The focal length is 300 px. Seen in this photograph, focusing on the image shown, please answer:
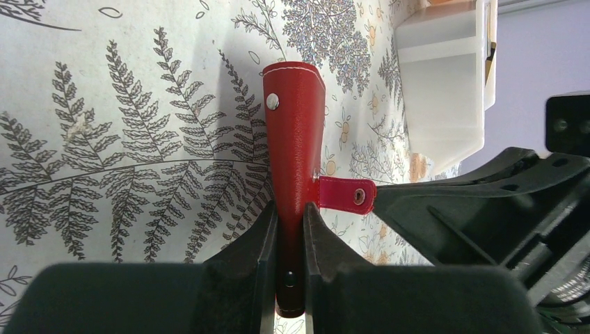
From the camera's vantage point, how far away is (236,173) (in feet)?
0.49

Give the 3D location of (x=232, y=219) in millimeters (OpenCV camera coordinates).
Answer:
(-32, 25, 149)

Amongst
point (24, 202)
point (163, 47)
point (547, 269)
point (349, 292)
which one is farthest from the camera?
point (547, 269)

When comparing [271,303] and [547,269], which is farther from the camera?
[547,269]

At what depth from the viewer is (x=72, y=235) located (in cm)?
9.5

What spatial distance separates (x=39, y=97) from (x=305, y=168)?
89 millimetres

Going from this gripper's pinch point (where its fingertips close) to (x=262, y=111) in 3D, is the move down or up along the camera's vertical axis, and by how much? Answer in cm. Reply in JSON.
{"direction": "up", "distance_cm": 5.0}

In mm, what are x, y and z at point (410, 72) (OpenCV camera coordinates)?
(119, -102, 310)

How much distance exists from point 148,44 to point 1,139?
0.05 metres

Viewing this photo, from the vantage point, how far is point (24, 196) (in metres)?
0.09

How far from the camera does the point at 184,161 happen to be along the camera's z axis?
0.412 feet

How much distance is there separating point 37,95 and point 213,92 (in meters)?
0.06

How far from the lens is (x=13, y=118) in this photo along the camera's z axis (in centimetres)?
8.2

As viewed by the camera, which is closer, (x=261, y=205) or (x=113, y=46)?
(x=113, y=46)

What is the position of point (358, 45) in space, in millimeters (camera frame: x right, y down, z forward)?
(50, -101, 242)

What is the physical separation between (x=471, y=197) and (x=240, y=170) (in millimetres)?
130

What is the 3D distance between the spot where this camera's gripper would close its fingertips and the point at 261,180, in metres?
0.03

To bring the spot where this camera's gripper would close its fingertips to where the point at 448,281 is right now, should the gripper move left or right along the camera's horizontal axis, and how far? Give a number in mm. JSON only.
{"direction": "right", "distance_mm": 19}

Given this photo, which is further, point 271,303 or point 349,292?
point 271,303

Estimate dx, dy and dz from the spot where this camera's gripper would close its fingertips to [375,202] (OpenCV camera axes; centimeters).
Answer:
(4.7, 0.0, 2.0)

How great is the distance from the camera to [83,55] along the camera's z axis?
94 millimetres

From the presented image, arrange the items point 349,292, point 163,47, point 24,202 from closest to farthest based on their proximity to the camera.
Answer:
point 349,292 → point 24,202 → point 163,47

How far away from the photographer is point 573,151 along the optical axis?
8.01 inches

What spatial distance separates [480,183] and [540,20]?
76.9 cm

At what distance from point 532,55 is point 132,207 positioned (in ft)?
2.92

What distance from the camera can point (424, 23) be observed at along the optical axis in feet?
0.91

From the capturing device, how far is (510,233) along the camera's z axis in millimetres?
172
